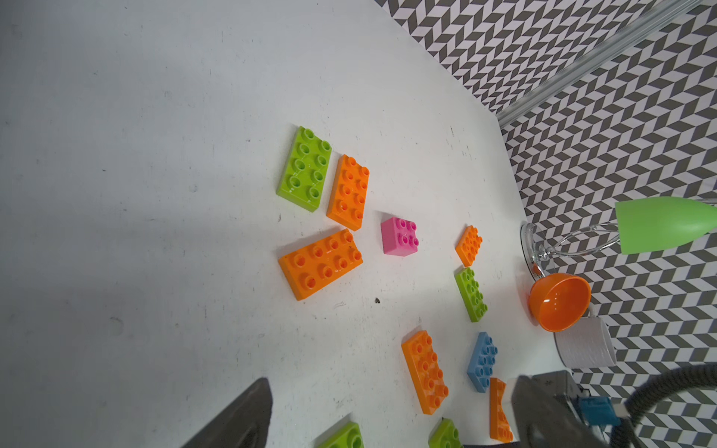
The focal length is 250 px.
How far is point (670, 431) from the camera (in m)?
0.51
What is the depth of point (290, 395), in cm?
16.2
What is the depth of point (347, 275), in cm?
21.8
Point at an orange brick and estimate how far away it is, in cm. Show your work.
Location: (320, 264)
Edge pixels: (312, 243), (331, 282)
Apparent span = sqrt((331 - 312)^2 + (282 - 243)^2) = 43 px
Physical span: about 3.2 cm
Distance from the camera = focal length * physical span / apparent span = 250 * 3.2 / 43 = 18.6 cm
